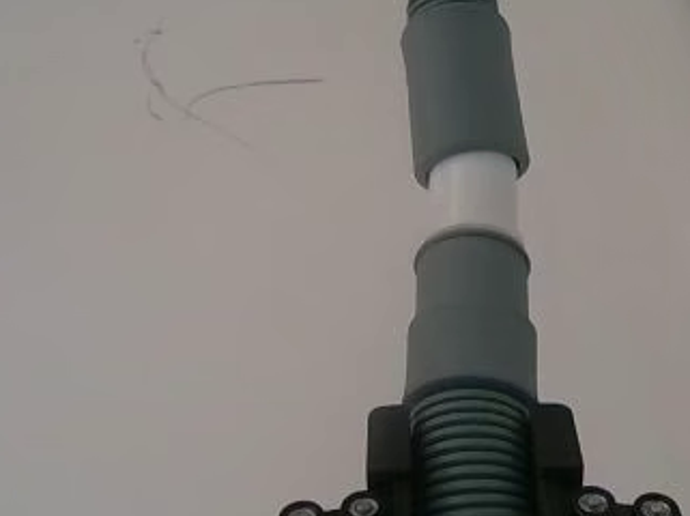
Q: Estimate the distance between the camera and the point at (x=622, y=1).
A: about 63.5 cm
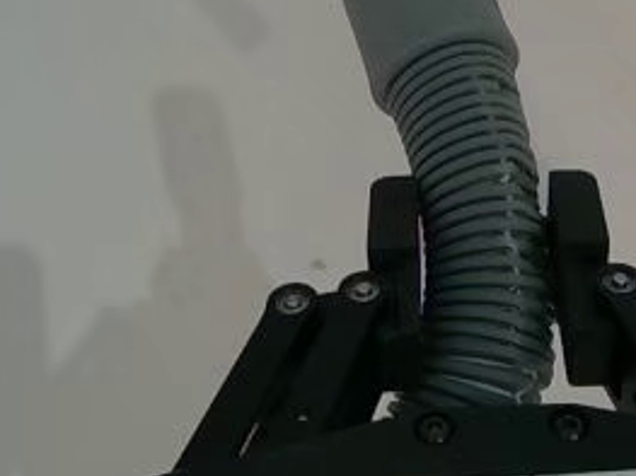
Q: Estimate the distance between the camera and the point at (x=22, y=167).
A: about 29.3 cm
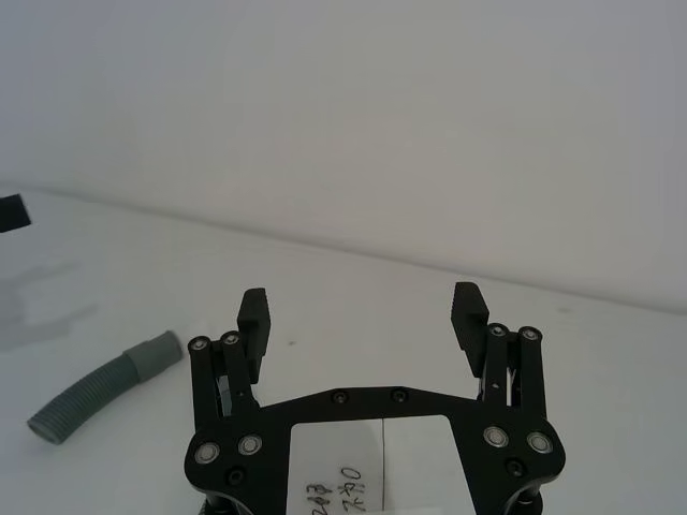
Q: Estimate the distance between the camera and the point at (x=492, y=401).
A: about 12.7 cm
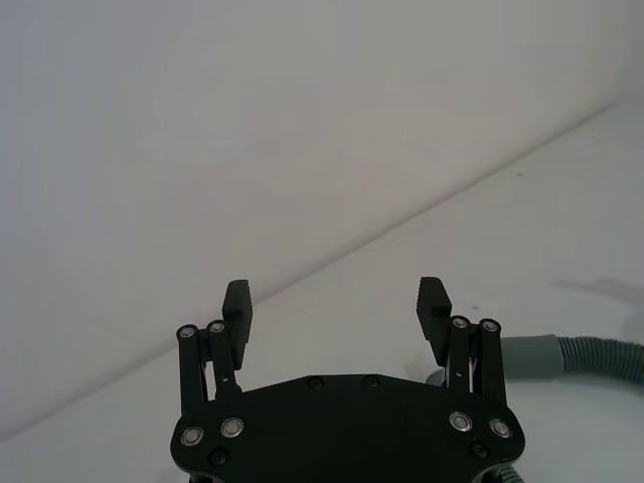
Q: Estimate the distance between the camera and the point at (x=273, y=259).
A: about 39.3 cm
